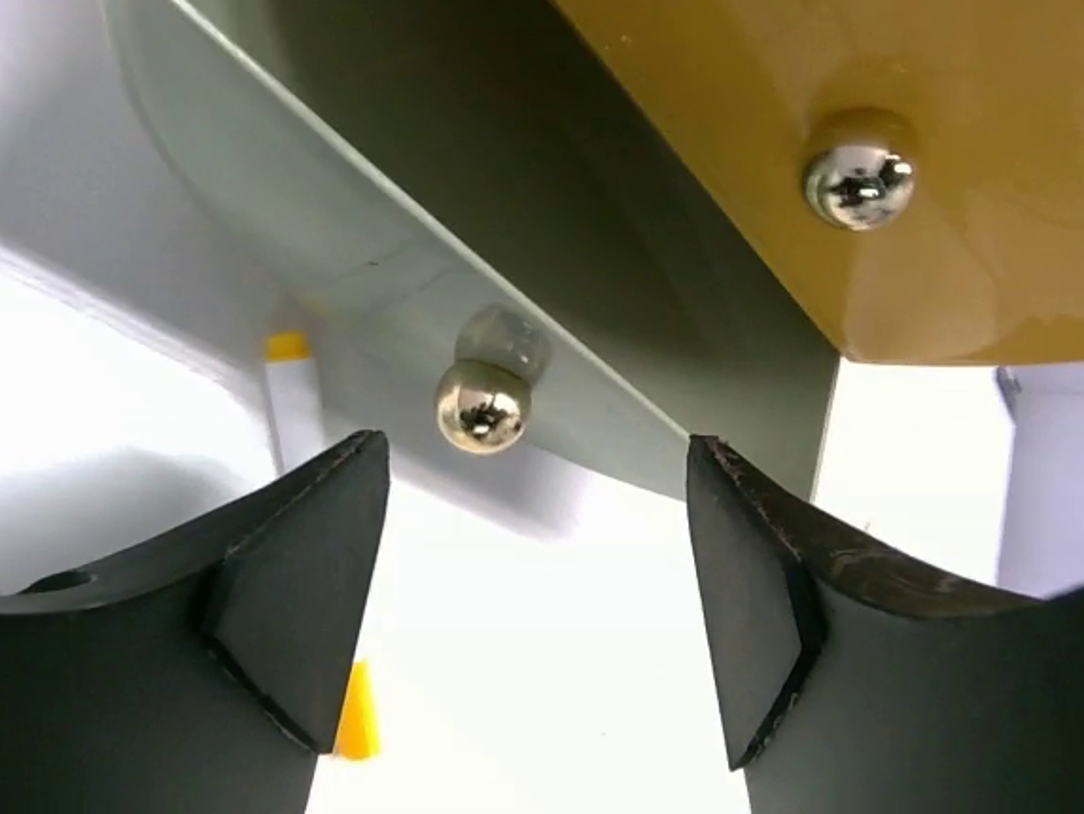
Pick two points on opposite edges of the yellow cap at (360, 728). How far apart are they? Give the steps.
Actual size ≈ 2.1 cm
Endpoints: (354, 760), (370, 684)
Apparent size = √((370 - 354)² + (760 - 684)²) = 78 px
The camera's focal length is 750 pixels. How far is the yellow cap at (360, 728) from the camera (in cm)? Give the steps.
Distance from the camera = focal length × actual size / apparent size = 750 × 2.1 / 78 = 20.2 cm
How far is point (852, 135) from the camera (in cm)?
13.9
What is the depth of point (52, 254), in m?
0.161
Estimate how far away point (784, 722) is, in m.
0.084
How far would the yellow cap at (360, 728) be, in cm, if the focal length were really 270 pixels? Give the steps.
Distance from the camera = focal length × actual size / apparent size = 270 × 2.1 / 78 = 7.3 cm
